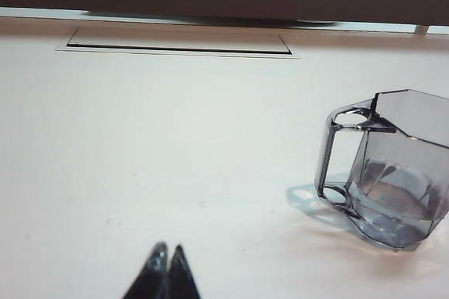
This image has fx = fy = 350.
Lining my fingers up with the mug takes a sideways move of 14.1 cm to the right.
The approach-axis offset between the TCP and the mug is 13.0 cm.
